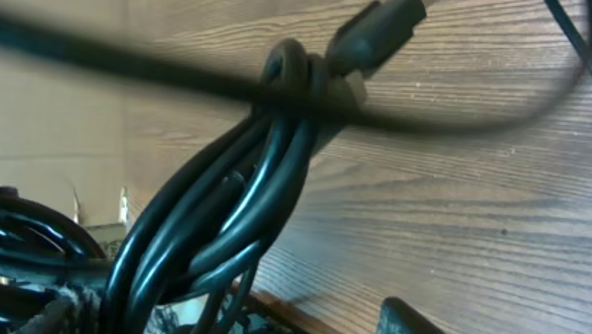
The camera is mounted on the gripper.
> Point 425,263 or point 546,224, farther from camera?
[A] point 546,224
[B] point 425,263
B
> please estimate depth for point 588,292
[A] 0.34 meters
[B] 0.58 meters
A
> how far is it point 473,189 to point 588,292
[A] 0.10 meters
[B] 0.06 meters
A
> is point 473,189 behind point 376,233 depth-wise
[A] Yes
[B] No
B
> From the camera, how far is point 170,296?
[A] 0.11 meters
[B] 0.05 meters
A
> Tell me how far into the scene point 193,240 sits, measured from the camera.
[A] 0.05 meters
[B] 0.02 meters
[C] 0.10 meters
C
